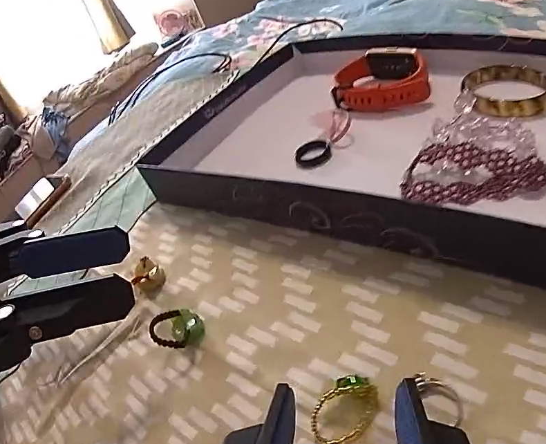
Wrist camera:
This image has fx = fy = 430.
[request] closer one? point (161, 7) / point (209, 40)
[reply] point (209, 40)
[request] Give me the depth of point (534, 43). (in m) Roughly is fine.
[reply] 0.23
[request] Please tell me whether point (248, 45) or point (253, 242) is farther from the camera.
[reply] point (248, 45)
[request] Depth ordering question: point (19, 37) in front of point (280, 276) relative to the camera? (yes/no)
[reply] no
